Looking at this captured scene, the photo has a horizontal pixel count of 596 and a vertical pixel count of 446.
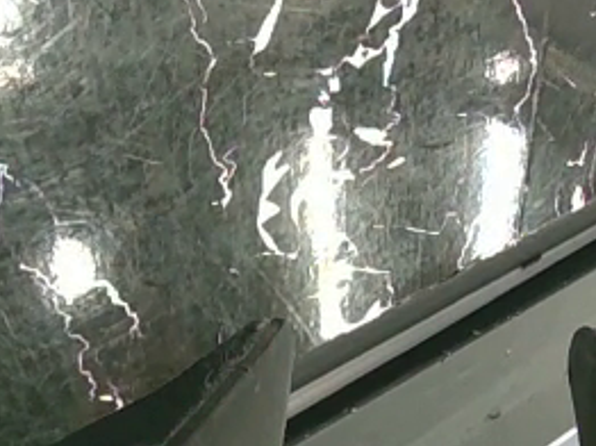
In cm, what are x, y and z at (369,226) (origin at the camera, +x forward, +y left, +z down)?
(28.4, -2.3, 0.1)

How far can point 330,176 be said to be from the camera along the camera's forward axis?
261mm

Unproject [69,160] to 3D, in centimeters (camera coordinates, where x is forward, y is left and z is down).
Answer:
(21.3, 5.1, -1.4)

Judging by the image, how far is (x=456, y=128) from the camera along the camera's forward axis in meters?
0.280

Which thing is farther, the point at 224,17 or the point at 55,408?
the point at 55,408

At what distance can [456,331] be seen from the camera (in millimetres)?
354

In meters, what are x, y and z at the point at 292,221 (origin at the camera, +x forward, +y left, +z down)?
(0.263, 0.001, 0.000)

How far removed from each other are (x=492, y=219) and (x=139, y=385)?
0.446ft

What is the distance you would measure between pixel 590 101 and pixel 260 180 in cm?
13.7

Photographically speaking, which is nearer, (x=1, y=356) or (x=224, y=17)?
(x=224, y=17)

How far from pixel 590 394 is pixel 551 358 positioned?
289 mm

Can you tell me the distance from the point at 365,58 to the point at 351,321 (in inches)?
3.97

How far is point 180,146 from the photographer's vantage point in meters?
0.227

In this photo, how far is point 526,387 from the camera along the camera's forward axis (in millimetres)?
405

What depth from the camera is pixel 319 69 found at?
237 millimetres

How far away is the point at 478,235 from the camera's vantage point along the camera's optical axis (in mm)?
320

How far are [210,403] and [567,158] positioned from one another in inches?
9.86

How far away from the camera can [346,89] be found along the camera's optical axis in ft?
0.807

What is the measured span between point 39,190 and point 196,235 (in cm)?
4.7

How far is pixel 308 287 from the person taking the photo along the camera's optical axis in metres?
0.284
